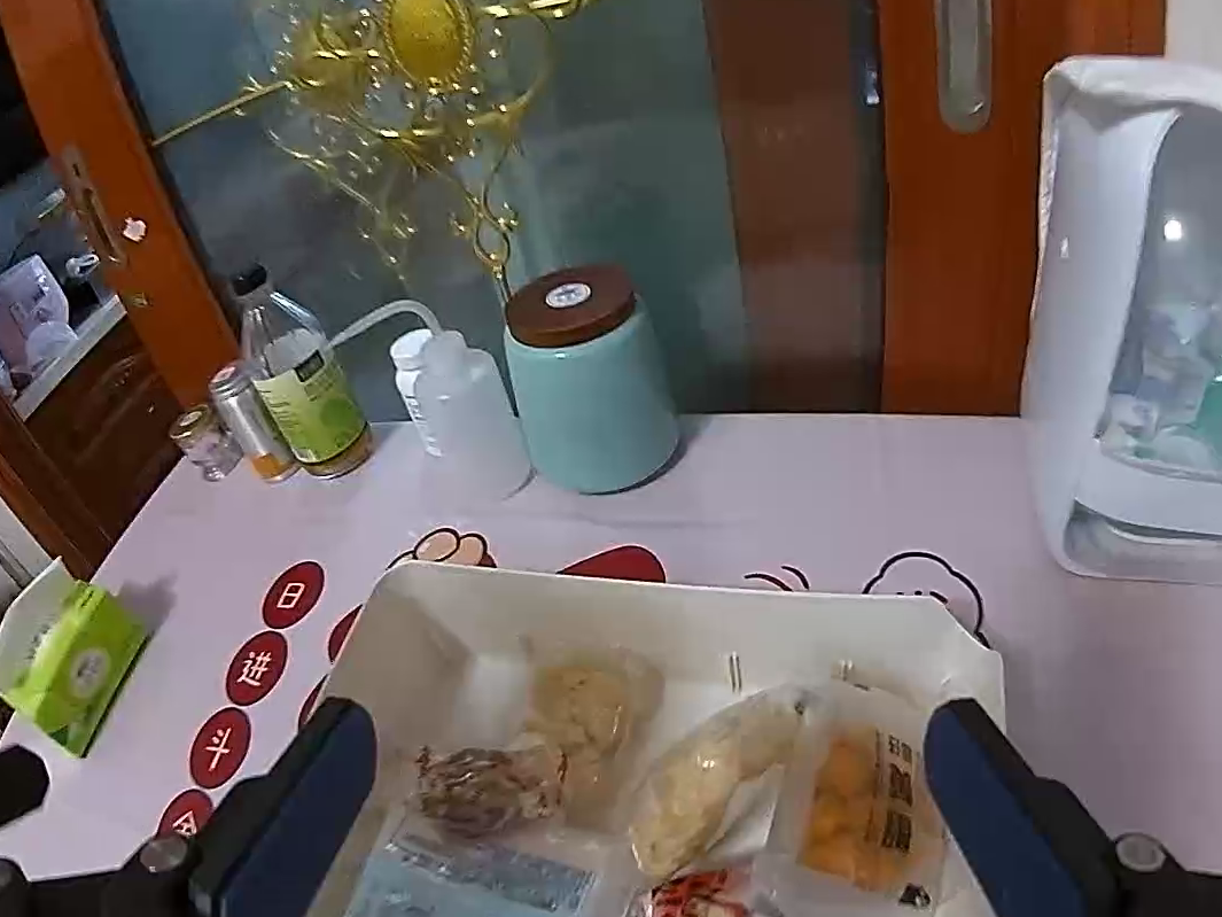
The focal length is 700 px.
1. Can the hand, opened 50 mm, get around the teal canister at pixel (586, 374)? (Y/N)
N
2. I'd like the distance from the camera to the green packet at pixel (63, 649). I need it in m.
0.39 m
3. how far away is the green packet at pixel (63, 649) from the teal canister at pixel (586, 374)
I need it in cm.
45 cm
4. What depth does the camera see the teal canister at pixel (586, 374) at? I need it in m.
0.43 m
